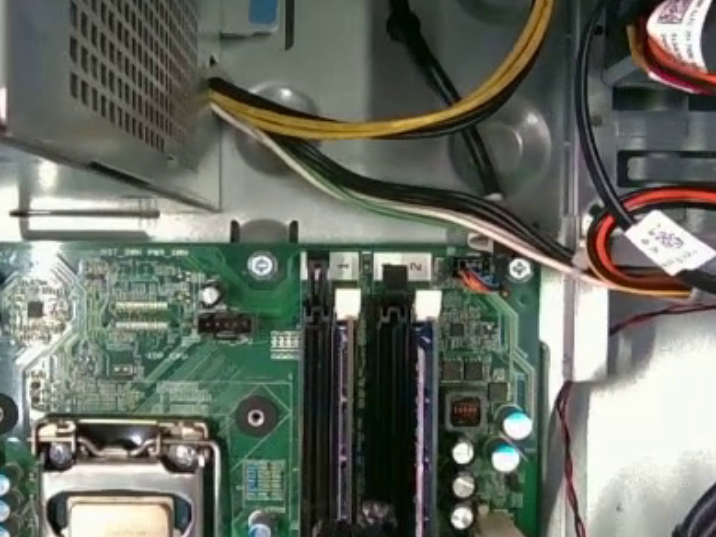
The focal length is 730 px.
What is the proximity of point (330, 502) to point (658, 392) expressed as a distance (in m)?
0.11

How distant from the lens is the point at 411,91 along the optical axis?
216 mm

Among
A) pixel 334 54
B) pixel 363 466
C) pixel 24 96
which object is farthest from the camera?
pixel 334 54

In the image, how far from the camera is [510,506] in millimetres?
208

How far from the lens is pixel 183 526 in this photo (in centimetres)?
20.2

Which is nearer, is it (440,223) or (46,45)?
(46,45)

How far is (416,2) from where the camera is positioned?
21.6 cm

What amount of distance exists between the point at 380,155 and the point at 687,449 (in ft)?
0.43

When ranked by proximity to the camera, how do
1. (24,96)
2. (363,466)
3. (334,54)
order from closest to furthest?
(24,96) < (363,466) < (334,54)

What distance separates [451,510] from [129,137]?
0.450 feet

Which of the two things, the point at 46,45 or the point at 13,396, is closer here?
the point at 46,45

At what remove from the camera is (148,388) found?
0.669 ft

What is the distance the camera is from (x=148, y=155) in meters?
0.12

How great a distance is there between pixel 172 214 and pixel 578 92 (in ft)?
0.38

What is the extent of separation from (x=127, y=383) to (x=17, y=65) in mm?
151

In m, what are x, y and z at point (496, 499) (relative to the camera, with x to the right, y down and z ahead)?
(0.038, 0.064, 0.206)

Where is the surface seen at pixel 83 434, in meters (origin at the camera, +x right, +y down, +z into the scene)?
(-0.078, 0.047, 0.201)

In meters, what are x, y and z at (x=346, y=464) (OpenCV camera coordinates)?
(-0.003, 0.052, 0.193)

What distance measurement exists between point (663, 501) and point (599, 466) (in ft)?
0.08

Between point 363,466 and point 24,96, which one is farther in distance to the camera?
point 363,466

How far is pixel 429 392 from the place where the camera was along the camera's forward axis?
187mm

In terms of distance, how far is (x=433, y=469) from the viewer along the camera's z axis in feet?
0.62

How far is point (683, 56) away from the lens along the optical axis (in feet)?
0.51
